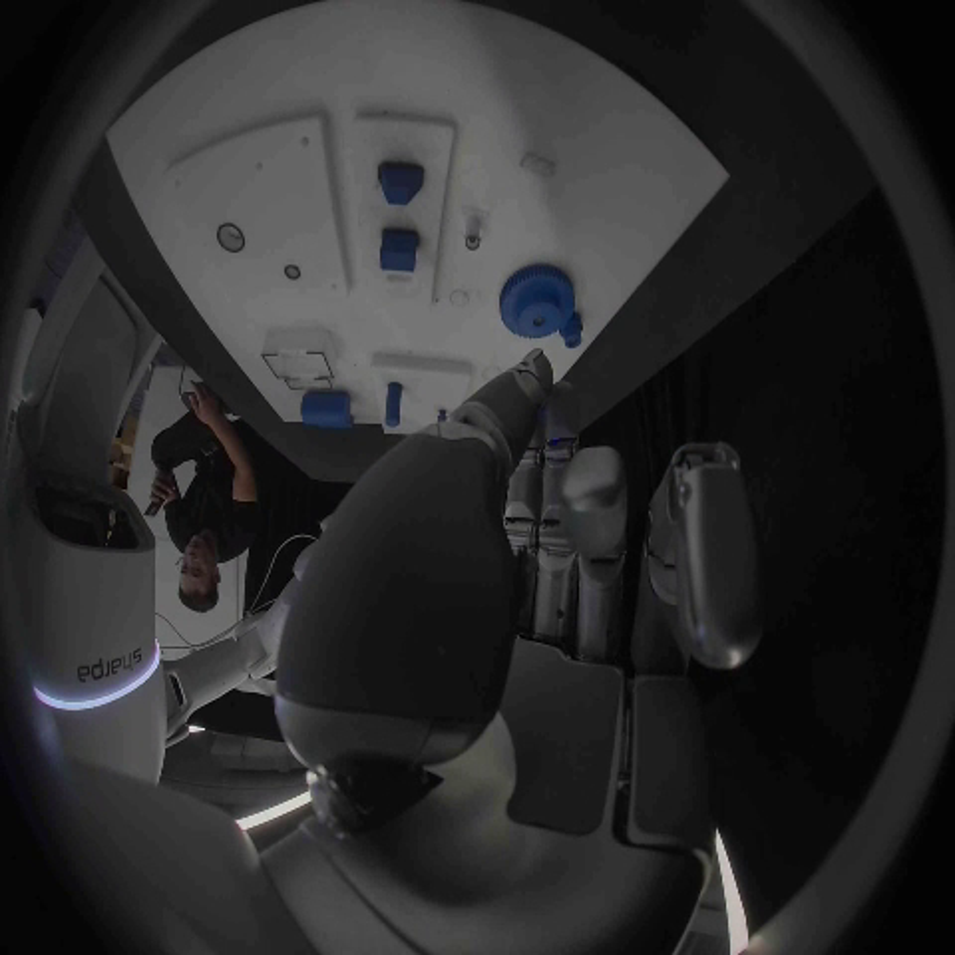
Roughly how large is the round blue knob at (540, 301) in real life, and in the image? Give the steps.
Real size ≈ 4.9 cm
Edges: (540, 263), (540, 337)
Size in the image = 337 - 263 = 74 px
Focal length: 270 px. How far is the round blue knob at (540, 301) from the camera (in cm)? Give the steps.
Depth = focal length · real size / size in the image = 270 · 4.9 / 74 = 17.9 cm
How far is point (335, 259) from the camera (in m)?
0.147
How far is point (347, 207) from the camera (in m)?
0.124
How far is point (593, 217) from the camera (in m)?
0.136
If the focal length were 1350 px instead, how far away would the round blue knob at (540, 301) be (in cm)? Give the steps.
Depth = focal length · real size / size in the image = 1350 · 4.9 / 74 = 89.4 cm
